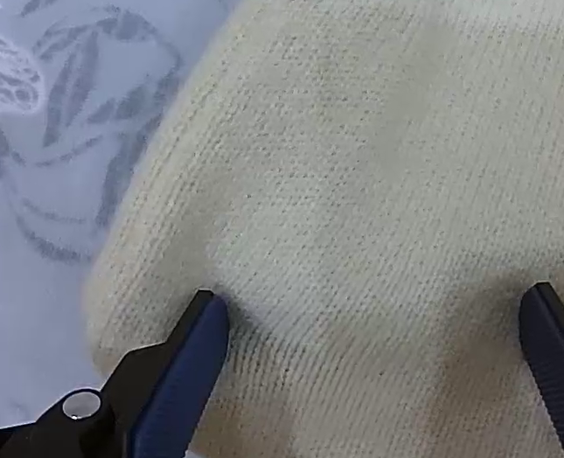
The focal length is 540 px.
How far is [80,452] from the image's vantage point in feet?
0.23

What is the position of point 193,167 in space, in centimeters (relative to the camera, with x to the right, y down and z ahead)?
(-2.1, -1.4, 12.4)

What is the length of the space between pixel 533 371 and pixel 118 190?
124mm

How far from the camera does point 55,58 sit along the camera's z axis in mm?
174

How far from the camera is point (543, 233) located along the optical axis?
0.405 ft

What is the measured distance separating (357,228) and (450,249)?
2.3 cm

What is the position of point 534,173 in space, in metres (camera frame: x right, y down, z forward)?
(0.064, -0.013, 0.125)

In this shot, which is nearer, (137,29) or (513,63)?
(513,63)

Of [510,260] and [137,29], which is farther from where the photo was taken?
[137,29]

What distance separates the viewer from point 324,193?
0.13 meters

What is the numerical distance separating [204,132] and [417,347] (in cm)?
7.1

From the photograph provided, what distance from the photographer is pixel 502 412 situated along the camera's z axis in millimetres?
119

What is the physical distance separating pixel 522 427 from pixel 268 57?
0.11 m

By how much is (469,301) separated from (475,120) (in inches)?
1.80

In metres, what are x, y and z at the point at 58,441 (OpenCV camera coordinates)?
(-0.035, 0.033, 0.073)

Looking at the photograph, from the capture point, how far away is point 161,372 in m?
0.09

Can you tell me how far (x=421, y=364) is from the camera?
0.12 m

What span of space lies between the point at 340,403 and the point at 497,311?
0.04 meters

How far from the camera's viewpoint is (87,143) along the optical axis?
165mm

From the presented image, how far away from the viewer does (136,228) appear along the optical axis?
0.12 metres
